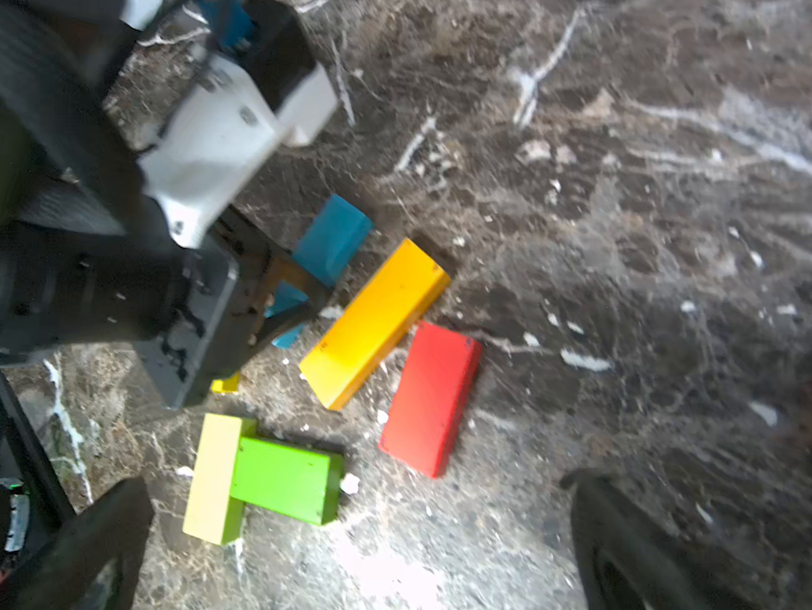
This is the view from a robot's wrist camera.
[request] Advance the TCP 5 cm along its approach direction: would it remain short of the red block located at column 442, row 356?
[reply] Yes
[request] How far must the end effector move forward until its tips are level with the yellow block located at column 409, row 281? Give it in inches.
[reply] Around 5.0 in
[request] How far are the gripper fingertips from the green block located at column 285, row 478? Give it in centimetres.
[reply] Around 13.7 cm
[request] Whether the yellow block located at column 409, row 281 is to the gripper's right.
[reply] Yes
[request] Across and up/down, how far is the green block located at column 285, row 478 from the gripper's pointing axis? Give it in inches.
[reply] 1.4 in left, 4.0 in down
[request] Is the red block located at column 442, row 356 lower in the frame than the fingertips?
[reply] No
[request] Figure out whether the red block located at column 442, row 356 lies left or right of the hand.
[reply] Right
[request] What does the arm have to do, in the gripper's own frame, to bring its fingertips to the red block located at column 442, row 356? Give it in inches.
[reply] 1.6 in right, 1.5 in down, 3.7 in forward
